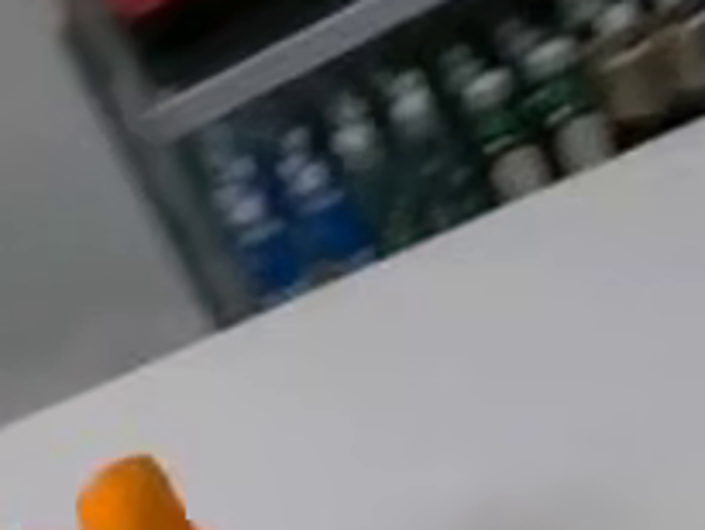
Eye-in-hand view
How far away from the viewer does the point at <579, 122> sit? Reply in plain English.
Depth: 137 cm.

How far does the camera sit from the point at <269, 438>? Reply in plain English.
54 cm from the camera.

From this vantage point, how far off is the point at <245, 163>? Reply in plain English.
Looks like 146 cm.

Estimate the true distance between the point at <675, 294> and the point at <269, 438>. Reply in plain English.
18 cm or so.

